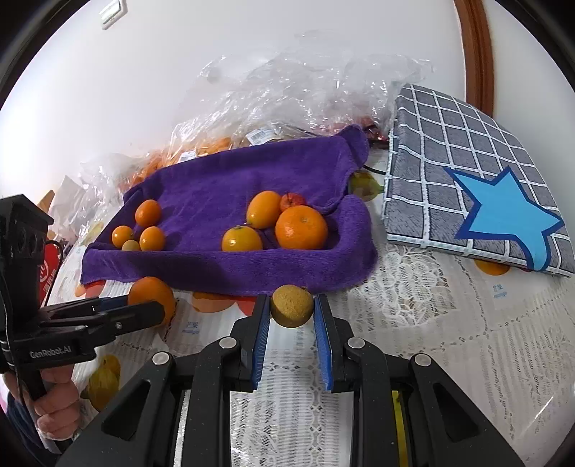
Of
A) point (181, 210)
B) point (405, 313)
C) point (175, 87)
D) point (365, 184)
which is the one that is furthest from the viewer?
point (175, 87)

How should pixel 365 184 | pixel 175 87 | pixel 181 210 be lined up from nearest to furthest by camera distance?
pixel 365 184, pixel 181 210, pixel 175 87

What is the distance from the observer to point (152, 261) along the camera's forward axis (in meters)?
0.170

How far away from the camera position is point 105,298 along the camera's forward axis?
139 millimetres

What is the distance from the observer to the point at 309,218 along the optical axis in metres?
0.164

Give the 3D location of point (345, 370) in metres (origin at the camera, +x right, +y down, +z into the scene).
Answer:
(0.020, 0.046, 0.070)

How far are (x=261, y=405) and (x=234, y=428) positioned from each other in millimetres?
25

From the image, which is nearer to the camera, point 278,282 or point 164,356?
point 164,356

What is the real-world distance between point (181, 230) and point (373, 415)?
0.257 metres

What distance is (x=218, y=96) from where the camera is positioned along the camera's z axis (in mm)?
353

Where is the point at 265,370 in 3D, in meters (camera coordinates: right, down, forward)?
(-0.016, 0.080, 0.124)

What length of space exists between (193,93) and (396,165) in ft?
1.306

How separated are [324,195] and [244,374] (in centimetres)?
19.6

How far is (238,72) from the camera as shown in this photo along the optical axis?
0.342 metres

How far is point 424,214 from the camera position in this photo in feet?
0.518

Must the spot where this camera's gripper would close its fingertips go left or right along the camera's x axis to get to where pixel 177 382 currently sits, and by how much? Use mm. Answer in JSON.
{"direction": "left", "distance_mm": 43}

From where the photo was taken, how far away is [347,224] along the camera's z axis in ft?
0.493

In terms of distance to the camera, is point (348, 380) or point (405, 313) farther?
point (405, 313)

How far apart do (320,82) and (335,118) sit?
0.216 feet

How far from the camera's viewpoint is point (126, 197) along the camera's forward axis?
0.970 ft

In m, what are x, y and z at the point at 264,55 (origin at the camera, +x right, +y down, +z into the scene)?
(-0.056, -0.382, 0.324)

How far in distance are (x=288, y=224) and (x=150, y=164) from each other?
1.412 feet

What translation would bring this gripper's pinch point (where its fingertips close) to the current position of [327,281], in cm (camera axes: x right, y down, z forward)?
(2.2, -1.2, 1.2)

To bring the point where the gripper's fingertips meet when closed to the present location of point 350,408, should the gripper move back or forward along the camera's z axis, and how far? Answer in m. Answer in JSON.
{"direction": "back", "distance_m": 0.032}

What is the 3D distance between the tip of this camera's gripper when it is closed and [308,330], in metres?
0.025

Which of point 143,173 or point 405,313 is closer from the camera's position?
point 405,313

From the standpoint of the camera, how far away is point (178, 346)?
5.67 inches
